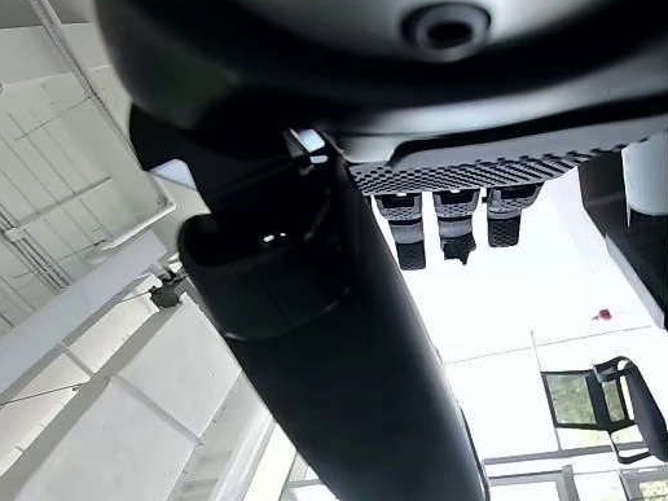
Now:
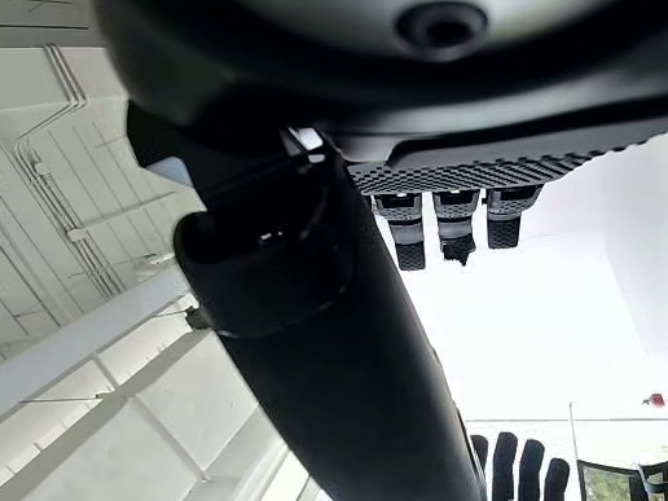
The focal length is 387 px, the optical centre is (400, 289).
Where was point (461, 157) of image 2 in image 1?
on the gripper
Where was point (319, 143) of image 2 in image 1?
on the gripper
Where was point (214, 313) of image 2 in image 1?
on the gripper
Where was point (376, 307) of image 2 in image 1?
on the gripper
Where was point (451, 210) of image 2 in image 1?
on the gripper
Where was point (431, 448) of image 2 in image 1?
on the gripper
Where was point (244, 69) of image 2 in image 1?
on the gripper
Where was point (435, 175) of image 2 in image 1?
on the gripper
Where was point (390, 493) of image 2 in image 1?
on the gripper
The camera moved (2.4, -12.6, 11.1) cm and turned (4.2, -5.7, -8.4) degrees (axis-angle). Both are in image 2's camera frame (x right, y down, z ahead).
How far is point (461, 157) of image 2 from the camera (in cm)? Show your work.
Same point in image 1: it moves with the camera, so can't triangulate
Depth by eye ≈ 6.4 cm
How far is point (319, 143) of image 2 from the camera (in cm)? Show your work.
Same point in image 1: it moves with the camera, so can't triangulate
Depth by eye ≈ 6.0 cm
